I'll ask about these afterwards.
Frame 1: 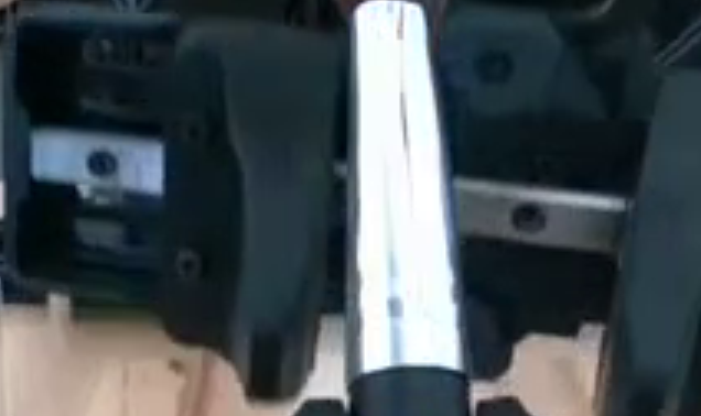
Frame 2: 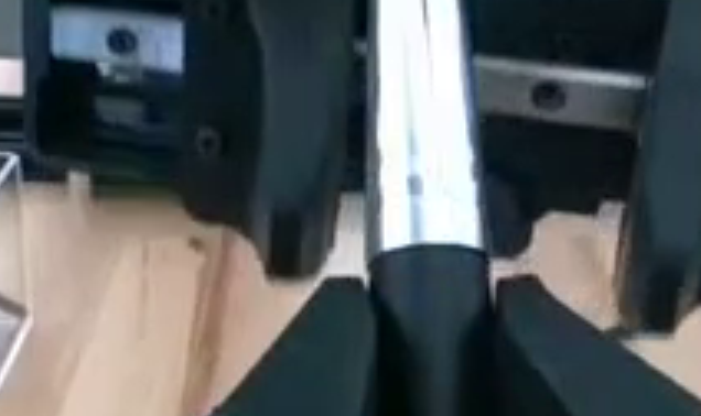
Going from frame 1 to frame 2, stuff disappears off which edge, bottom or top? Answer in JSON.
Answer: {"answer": "top"}
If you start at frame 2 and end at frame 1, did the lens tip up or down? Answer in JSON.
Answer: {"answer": "up"}
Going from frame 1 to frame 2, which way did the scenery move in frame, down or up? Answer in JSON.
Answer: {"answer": "up"}
